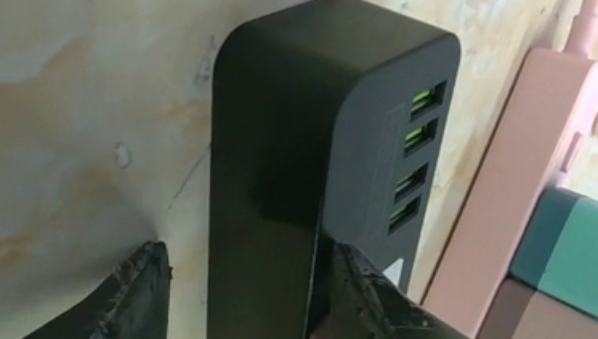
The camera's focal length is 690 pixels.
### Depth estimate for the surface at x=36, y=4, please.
0.103 m

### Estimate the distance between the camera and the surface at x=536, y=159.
0.293 m

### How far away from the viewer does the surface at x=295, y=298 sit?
0.153 m

